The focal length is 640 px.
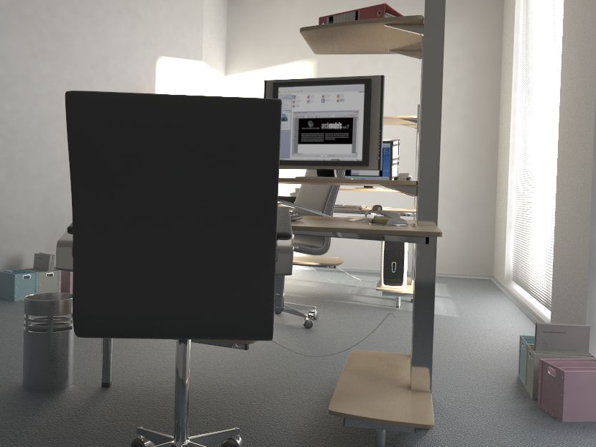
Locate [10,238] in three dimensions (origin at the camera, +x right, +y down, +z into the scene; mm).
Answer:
(-2202, 118, 4884)

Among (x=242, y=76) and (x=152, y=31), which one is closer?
(x=152, y=31)

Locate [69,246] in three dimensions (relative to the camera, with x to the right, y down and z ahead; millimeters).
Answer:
(-555, 55, 1549)

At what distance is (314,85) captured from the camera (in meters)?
2.60

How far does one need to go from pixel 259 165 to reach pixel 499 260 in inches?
209

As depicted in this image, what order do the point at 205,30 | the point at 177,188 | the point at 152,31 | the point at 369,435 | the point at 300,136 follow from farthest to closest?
the point at 205,30, the point at 152,31, the point at 300,136, the point at 369,435, the point at 177,188

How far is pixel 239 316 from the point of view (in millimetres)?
1561

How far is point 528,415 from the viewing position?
8.16ft

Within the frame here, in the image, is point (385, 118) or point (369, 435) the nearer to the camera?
point (369, 435)

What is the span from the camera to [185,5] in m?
6.16

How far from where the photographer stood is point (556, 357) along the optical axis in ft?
8.73

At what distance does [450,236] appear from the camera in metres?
6.81

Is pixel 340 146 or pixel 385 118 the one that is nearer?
pixel 340 146

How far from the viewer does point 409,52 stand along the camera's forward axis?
8.90ft

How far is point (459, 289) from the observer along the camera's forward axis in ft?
19.2

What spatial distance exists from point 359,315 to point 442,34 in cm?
258

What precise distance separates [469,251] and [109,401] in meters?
5.01

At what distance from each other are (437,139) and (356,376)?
95 cm

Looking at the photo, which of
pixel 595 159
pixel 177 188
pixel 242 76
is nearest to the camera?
pixel 177 188

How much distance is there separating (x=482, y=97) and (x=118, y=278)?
19.2 feet

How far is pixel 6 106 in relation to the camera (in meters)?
4.80

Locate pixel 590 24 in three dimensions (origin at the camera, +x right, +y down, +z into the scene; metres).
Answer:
(1.51, -1.03, 3.28)

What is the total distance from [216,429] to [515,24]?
4986mm
